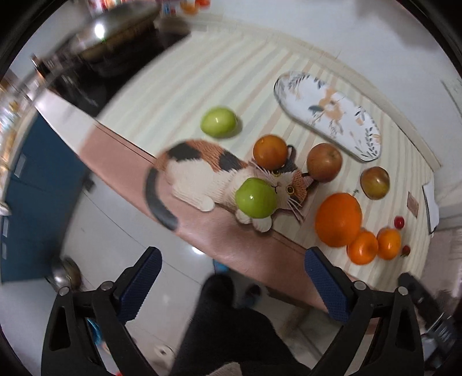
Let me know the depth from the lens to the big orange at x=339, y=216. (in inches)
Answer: That's 8.5 inches.
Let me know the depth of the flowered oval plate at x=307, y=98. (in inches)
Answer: That's 12.3 inches.
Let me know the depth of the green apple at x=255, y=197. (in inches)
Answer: That's 9.1 inches.
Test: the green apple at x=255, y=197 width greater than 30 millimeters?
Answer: Yes.
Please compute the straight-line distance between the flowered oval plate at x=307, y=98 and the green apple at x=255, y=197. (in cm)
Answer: Best guess: 25.9 centimeters.
